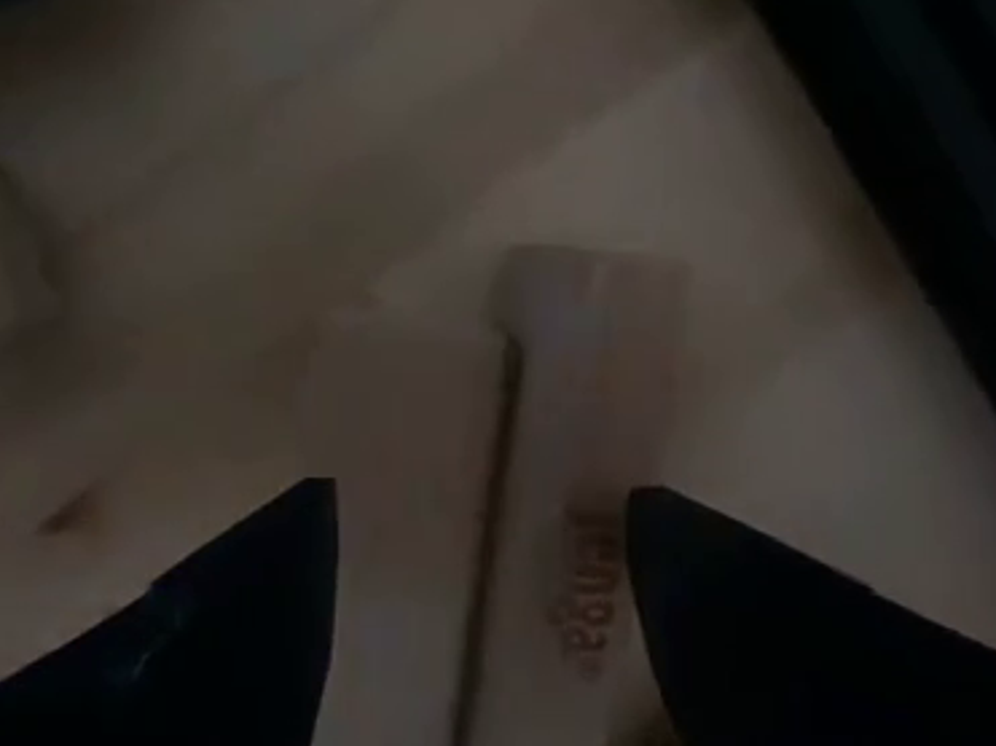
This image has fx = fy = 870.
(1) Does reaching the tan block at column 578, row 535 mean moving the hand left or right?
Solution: Right.
